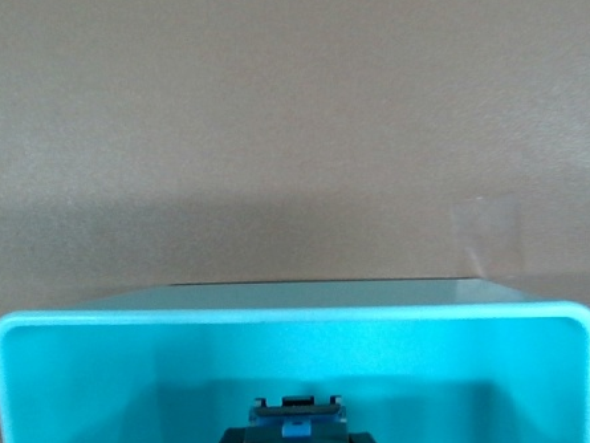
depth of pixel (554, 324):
13 centimetres
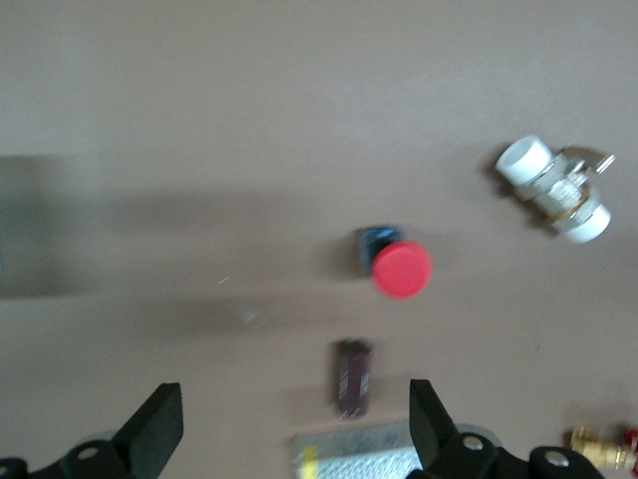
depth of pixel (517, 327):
36 centimetres
